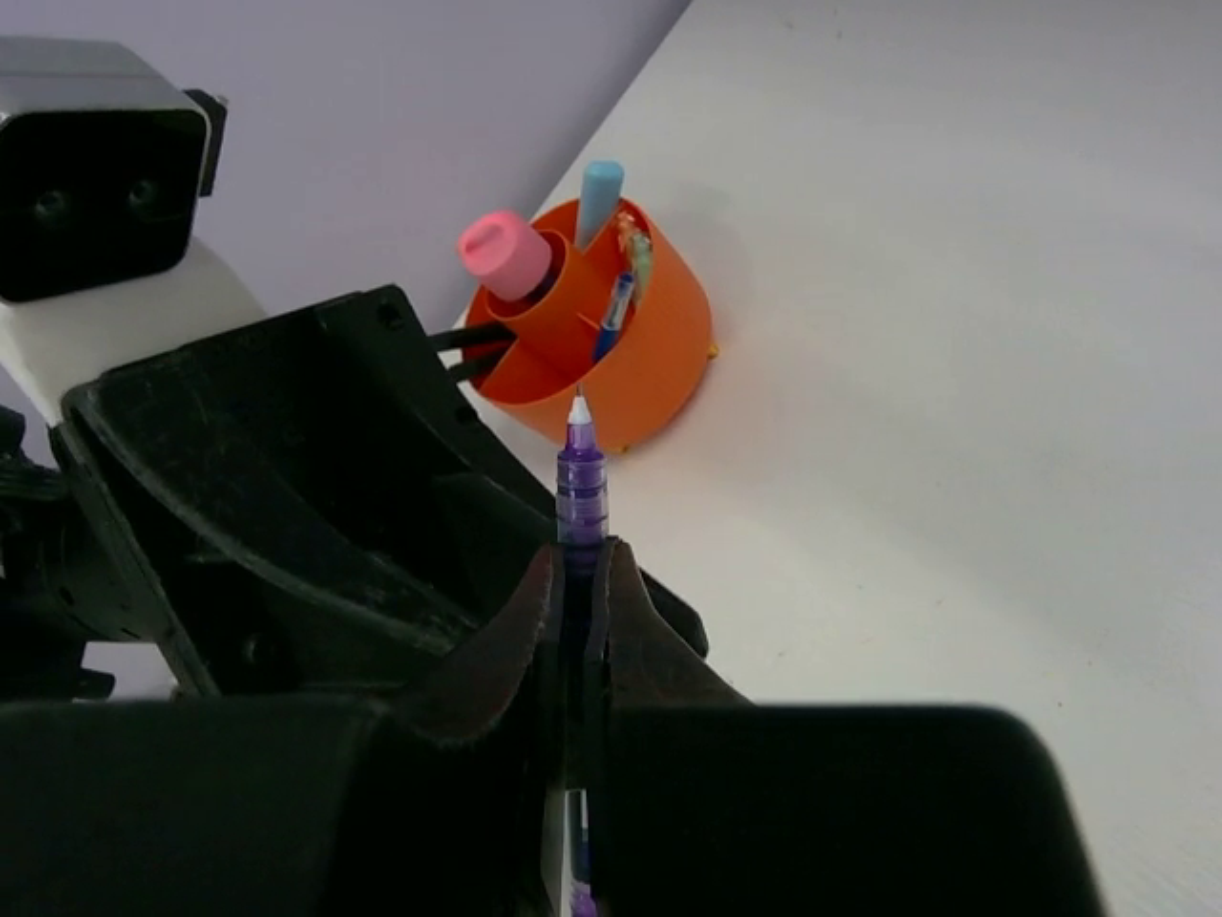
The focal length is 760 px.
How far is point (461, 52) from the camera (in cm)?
59.2
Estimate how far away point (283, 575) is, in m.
0.137
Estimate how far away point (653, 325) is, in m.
0.424
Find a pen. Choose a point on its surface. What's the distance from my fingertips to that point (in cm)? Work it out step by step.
Where the fingertips would meet: pixel (588, 562), depth ≈ 14.9 cm
Pen: pixel (604, 176), depth ≈ 43.4 cm
Ahead = object depth − fingertip depth = 43.4 − 14.9 = 28.5 cm
Right of the fingertips ≈ -0.1 cm
Down from the fingertips ≈ -18.5 cm
Total distance = √(ahead² + right² + down²) = √(28.5² + (-0.1)² + (-18.5)²) = 34.0 cm
